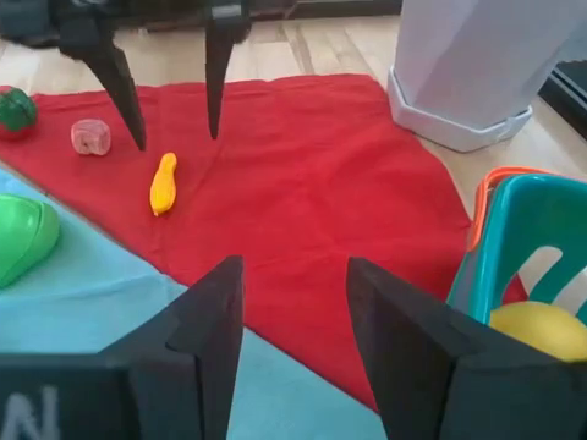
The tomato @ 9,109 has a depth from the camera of 306 millimetres.
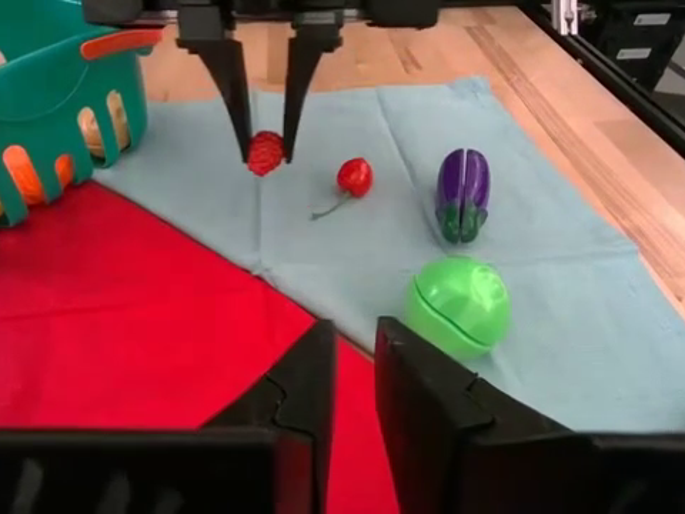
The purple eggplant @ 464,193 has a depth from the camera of 289 millimetres.
